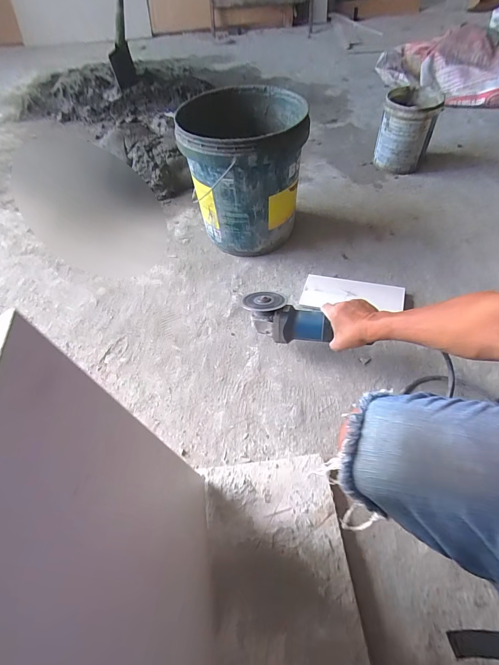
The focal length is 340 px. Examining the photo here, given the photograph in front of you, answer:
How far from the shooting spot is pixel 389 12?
75.95 inches

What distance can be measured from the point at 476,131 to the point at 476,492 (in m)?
1.439

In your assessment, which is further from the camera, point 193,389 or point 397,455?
point 193,389

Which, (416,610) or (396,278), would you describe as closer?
(416,610)

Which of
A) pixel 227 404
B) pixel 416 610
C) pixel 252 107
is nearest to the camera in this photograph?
pixel 416 610

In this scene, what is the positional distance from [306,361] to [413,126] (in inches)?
31.19

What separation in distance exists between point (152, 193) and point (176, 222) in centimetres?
16.0

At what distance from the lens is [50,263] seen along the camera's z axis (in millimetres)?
965

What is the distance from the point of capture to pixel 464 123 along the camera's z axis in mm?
1289

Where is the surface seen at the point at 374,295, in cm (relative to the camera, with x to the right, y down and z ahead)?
(30.9, -9.0, 84.3)

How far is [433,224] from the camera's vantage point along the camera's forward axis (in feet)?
3.178

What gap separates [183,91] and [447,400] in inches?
64.55

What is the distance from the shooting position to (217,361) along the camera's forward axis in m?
0.773

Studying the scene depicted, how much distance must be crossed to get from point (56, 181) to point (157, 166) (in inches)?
16.44

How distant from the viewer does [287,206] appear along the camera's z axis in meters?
0.859

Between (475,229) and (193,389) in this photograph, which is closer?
(193,389)

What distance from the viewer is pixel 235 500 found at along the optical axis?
587 millimetres

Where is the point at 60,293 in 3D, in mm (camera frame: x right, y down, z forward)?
(-503, -104, 908)

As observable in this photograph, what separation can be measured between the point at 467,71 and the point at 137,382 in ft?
5.542

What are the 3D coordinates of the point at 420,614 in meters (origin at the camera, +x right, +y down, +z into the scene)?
(0.255, 0.420, 0.508)

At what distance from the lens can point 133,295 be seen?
895 millimetres

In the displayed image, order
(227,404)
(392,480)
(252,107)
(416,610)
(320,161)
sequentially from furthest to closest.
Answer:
1. (320,161)
2. (252,107)
3. (227,404)
4. (416,610)
5. (392,480)

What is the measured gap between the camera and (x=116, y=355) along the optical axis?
793mm
